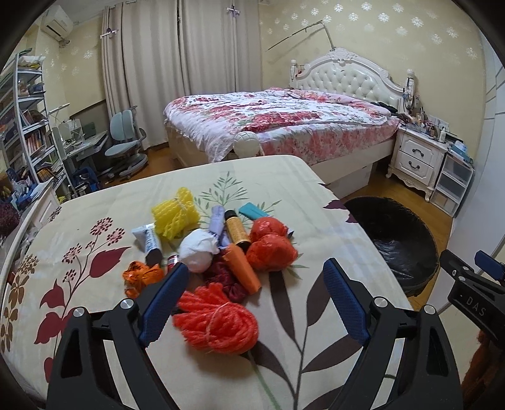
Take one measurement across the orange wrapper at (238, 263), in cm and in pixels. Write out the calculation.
Physical size ≈ 5.4 cm
Edge pixels: (227, 246), (256, 291)
Apparent size = √((256 - 227)² + (291 - 246)²) = 54 px
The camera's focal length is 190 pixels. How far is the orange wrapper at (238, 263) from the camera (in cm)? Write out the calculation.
Distance from the camera = focal length · physical size / apparent size = 190 · 5.4 / 54 = 19.0 cm
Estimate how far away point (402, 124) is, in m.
1.277
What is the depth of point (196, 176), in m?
0.405
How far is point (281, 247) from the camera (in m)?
0.190
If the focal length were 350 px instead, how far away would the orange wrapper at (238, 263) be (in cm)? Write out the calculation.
Distance from the camera = focal length · physical size / apparent size = 350 · 5.4 / 54 = 35.0 cm
